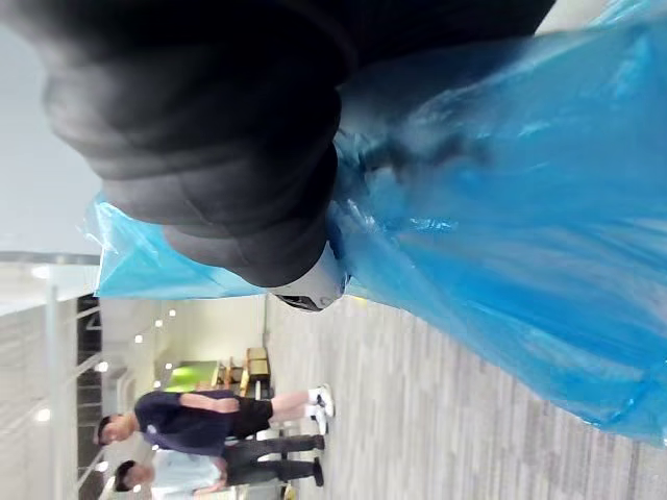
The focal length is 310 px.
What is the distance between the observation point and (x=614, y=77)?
8.1 centimetres

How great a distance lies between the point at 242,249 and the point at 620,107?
0.389ft

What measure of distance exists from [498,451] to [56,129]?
3.798 ft

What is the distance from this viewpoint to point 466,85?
0.099m

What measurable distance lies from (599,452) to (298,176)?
93.7 centimetres

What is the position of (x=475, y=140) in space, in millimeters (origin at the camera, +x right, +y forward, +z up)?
(54, 114, 43)

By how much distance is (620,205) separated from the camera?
0.100m

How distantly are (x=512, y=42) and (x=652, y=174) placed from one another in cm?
6.1

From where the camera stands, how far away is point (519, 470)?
83.9 cm

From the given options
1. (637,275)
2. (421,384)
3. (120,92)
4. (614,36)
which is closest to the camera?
(120,92)

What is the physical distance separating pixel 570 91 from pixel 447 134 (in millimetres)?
38

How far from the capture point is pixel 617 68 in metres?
0.078

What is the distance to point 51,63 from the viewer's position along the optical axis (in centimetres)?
5.1

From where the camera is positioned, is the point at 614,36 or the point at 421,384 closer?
the point at 614,36

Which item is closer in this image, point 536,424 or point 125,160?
point 125,160

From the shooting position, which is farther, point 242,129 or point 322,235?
point 322,235

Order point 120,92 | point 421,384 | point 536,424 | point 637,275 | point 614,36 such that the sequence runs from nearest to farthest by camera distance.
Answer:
1. point 120,92
2. point 614,36
3. point 637,275
4. point 536,424
5. point 421,384

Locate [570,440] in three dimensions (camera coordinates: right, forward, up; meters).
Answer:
(0.561, 0.718, -0.415)

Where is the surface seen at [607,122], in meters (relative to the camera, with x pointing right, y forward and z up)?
(0.087, 0.097, 0.043)

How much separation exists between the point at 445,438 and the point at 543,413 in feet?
1.465

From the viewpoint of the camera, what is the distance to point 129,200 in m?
0.073

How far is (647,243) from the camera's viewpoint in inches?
3.58

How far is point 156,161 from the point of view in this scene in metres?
0.062
